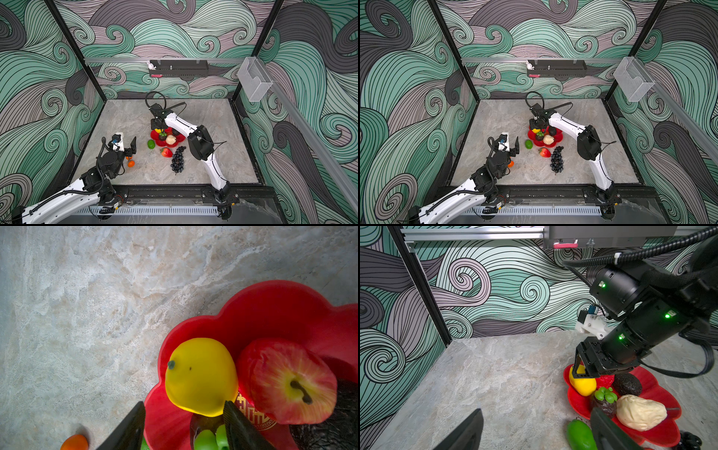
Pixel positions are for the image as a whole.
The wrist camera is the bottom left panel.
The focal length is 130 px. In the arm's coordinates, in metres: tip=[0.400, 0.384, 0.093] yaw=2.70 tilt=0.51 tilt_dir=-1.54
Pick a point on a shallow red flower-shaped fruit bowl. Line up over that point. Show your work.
Shallow red flower-shaped fruit bowl: pixel (271, 303)
Going straight down, the gripper lands at: (183, 408)
Gap right in the picture ≈ 0.072 m
Gap up in the picture ≈ 0.077 m
Picture right, in the arm's axes = (cos(yaw), sin(yaw)) = (cos(2.70), sin(2.70)) = (-0.904, 0.427)
Picture up, in the arm's axes = (-sin(yaw), cos(yaw)) = (-0.427, -0.904)
Move = gap right × picture right + gap up × picture up = 0.072 × (-0.904, 0.427) + 0.077 × (-0.427, -0.904) = (-0.098, -0.039) m
Target = tip + move = (0.400, 0.384) + (-0.098, -0.039) = (0.302, 0.345) m
Distance to move = √((-0.098)² + (-0.039)²) = 0.105 m
Lined up before moving (within 0.02 m)? 0.105 ≥ 0.02, so no
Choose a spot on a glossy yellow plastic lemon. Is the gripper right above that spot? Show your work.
Glossy yellow plastic lemon: pixel (201, 377)
Going straight down, the gripper lands at: (183, 408)
Gap right in the picture ≈ 0.013 m
Gap up in the picture ≈ 0.023 m
Picture right, in the arm's axes = (cos(yaw), sin(yaw)) = (cos(2.70), sin(2.70)) = (-0.904, 0.427)
Picture up, in the arm's axes = (-sin(yaw), cos(yaw)) = (-0.427, -0.904)
Move = gap right × picture right + gap up × picture up = 0.013 × (-0.904, 0.427) + 0.023 × (-0.427, -0.904) = (-0.022, -0.015) m
Target = tip + move = (0.400, 0.384) + (-0.022, -0.015) = (0.378, 0.369) m
Distance to move = √((-0.022)² + (-0.015)²) = 0.027 m
Lined up (within 0.02 m)? 0.027 ≥ 0.02, so no
